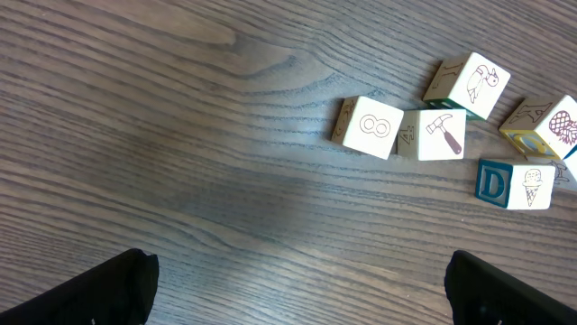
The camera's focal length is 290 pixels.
**Question:** Estimate the bird cube seen at column 473, row 83's real width, not how big it looks in the image.
**Answer:** Best guess: 0.040 metres.

**Question:** Distance of the pineapple cube seen at column 545, row 126 from the lens?
**Answer:** 0.181 metres from the camera.

